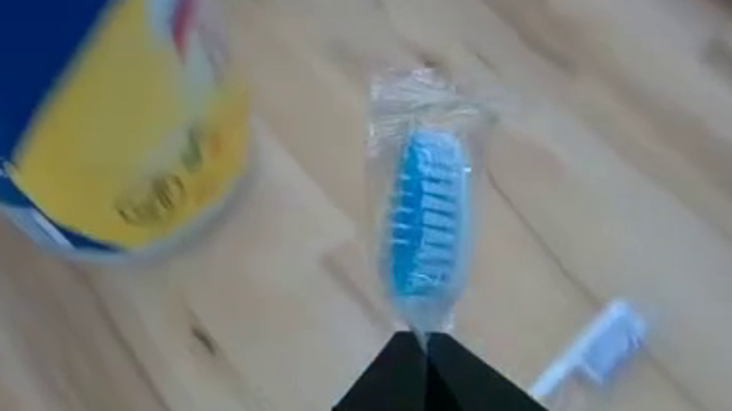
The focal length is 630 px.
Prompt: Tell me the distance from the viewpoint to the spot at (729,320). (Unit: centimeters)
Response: It's about 23.3 centimeters away.

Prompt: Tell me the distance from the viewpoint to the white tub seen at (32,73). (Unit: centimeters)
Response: It's about 15.7 centimeters away.

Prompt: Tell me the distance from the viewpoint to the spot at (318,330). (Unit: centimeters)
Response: It's about 23.1 centimeters away.

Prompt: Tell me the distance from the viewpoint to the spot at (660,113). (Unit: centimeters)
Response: It's about 28.2 centimeters away.

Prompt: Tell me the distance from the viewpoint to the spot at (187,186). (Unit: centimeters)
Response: It's about 22.3 centimeters away.

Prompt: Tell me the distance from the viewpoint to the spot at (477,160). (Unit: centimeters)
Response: It's about 26.8 centimeters away.

